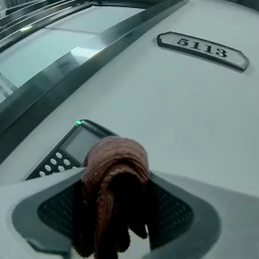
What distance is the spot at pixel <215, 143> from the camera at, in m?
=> around 0.185 m
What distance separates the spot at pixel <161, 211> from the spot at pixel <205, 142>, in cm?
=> around 13.1 cm
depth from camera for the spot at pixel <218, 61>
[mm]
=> around 285 mm
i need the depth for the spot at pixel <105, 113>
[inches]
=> around 8.6 in
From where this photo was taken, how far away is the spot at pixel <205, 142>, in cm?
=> around 18.7 cm
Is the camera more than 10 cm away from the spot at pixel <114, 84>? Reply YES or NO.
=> YES
